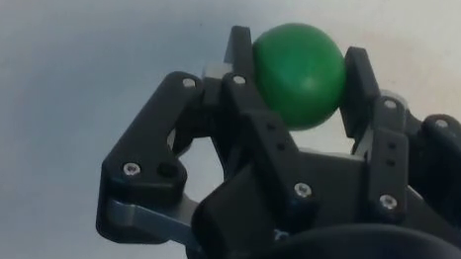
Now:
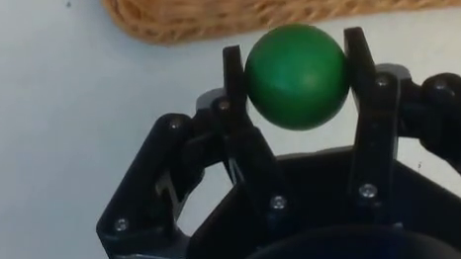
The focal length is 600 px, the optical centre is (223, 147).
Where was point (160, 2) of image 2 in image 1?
out of view
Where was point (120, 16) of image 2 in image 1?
out of view
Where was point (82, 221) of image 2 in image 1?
out of view
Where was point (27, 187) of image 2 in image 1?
out of view
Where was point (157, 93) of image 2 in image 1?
out of view
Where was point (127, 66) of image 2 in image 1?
out of view
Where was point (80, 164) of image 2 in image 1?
out of view
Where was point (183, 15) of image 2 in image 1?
out of view
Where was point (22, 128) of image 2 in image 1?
out of view
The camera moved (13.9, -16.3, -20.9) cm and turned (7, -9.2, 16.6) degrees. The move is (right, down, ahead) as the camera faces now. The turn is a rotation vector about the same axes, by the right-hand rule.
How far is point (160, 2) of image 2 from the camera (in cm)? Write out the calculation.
Same point in image 1: out of view, so can't triangulate
Estimated depth ≈ 36.7 cm
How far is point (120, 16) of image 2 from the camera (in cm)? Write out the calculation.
Same point in image 1: out of view, so can't triangulate
Estimated depth ≈ 35.1 cm
